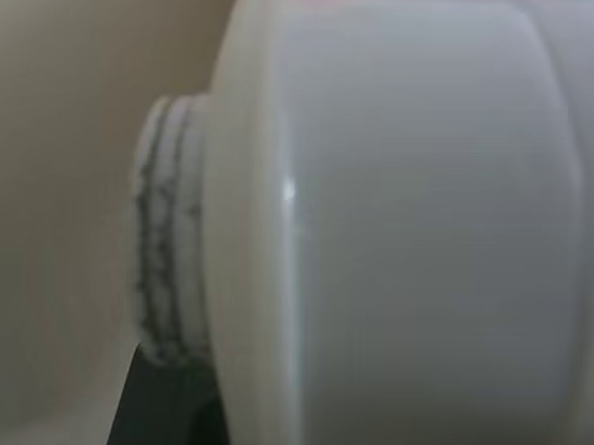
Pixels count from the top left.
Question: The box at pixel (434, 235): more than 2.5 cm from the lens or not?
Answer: yes

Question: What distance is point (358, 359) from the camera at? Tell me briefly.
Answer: The range from the camera to point (358, 359) is 5.3 cm.

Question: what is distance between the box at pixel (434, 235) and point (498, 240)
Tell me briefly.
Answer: Between the box at pixel (434, 235) and point (498, 240), the distance is 0.6 cm.

